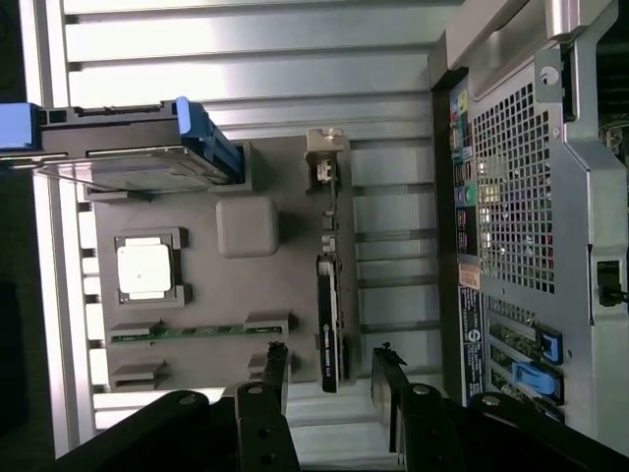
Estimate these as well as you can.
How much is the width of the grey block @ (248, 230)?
Roughly 0.029 m
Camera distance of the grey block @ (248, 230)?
Roughly 0.187 m
